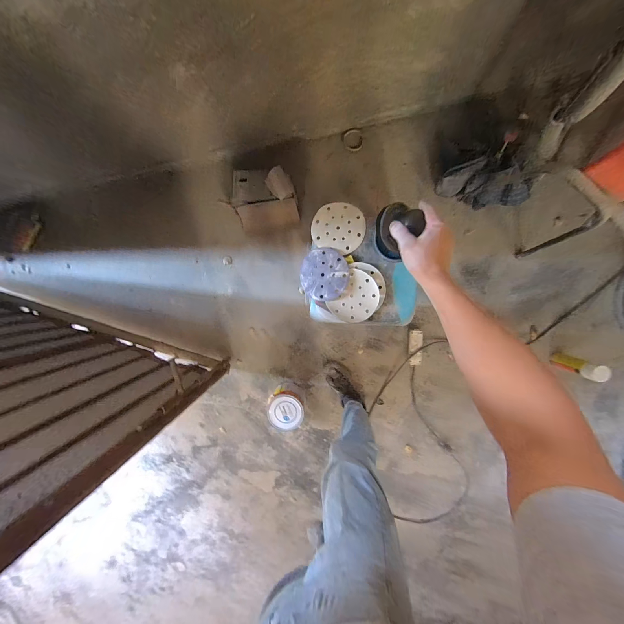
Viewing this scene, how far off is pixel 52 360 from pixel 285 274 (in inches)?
35.08

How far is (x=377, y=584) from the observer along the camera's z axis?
461 millimetres

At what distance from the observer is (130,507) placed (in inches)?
53.91

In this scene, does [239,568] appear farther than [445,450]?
Yes

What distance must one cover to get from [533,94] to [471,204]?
410 mm

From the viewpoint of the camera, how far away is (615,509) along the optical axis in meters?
0.18

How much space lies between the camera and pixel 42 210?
1131 mm

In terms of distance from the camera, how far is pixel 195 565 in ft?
4.59

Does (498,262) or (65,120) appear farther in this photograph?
(498,262)

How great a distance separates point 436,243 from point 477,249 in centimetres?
84.2

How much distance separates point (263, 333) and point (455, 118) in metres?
1.18

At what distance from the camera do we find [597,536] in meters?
0.17

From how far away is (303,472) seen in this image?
4.354 feet

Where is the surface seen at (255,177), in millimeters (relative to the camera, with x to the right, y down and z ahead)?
(-230, -546, 1089)

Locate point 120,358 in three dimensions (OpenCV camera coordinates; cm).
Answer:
(-78.6, 19.0, 110.2)

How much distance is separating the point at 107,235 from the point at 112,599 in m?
1.90

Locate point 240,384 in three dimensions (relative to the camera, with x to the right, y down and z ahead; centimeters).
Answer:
(-34.2, 34.6, 128.8)

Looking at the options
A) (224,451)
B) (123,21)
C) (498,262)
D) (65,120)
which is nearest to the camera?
(123,21)

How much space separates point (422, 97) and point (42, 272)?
1848 millimetres

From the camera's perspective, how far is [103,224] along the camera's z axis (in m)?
1.20

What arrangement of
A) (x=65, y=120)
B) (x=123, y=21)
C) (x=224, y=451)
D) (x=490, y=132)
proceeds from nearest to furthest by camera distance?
(x=123, y=21) < (x=65, y=120) < (x=490, y=132) < (x=224, y=451)

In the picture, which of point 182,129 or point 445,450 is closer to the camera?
point 182,129

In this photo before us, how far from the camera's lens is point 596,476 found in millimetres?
224
